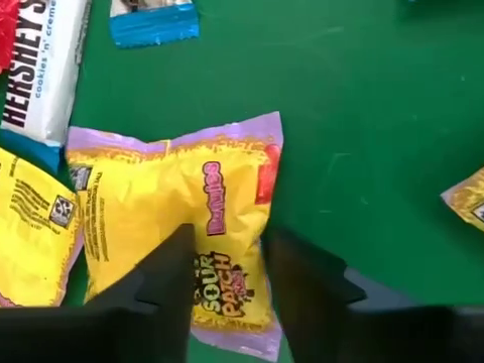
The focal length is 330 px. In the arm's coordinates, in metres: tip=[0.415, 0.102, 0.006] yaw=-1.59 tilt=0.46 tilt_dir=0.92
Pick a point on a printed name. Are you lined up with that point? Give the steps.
Printed name: pixel (213, 272)
Going straight down, the gripper lands at: (236, 238)
Gap right in the image ≈ -0.004 m
Gap up in the image ≈ -0.009 m
Image right, in the arm's axes = (cos(yaw), sin(yaw)) = (cos(-1.59), sin(-1.59)) = (-0.019, -1.000)
Image up, in the arm's axes = (-sin(yaw), cos(yaw)) = (1.000, -0.019)
Move = gap right × image right + gap up × image up = -0.004 × (-0.019, -1.000) + (-0.009) × (1.000, -0.019) = (-0.009, 0.004) m
New position = tip + move = (0.415, 0.102) + (-0.009, 0.004) = (0.406, 0.106) m
Distance to move = √((-0.009)² + 0.004²) = 0.010 m
Lined up (within 0.02 m)? 0.010 < 0.02, so yes
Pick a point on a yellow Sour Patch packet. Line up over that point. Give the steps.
Yellow Sour Patch packet: pixel (168, 192)
Going straight down, the gripper lands at: (236, 238)
Gap right in the image ≈ -0.017 m
Gap up in the image ≈ 0.017 m
Image right, in the arm's axes = (cos(yaw), sin(yaw)) = (cos(-1.59), sin(-1.59)) = (-0.019, -1.000)
Image up, in the arm's axes = (-sin(yaw), cos(yaw)) = (1.000, -0.019)
Move = gap right × image right + gap up × image up = -0.017 × (-0.019, -1.000) + 0.017 × (1.000, -0.019) = (0.017, 0.017) m
New position = tip + move = (0.415, 0.102) + (0.017, 0.017) = (0.432, 0.119) m
Distance to move = √(0.017² + 0.017²) = 0.024 m
Lined up before the move (within 0.02 m)? 0.024 ≥ 0.02, so no
